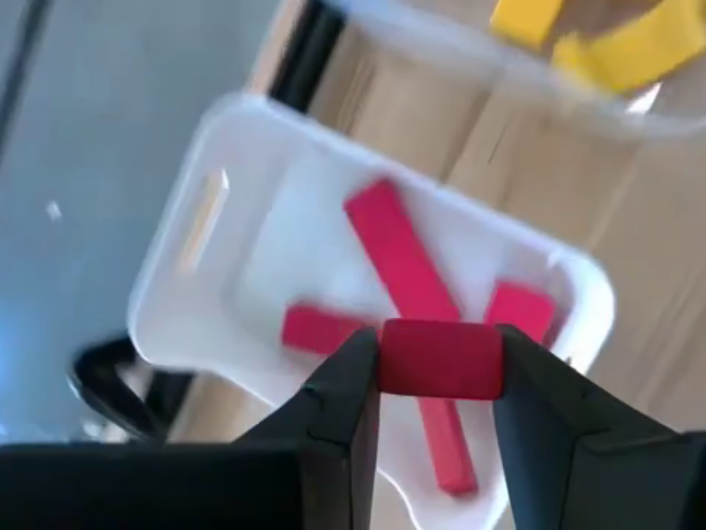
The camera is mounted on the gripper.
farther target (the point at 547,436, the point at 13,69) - The point at 13,69
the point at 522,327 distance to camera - 23.1 cm
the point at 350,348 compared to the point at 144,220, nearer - The point at 350,348
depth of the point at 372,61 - 27.9 cm
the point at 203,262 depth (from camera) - 27.1 cm
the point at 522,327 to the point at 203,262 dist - 17.4 cm
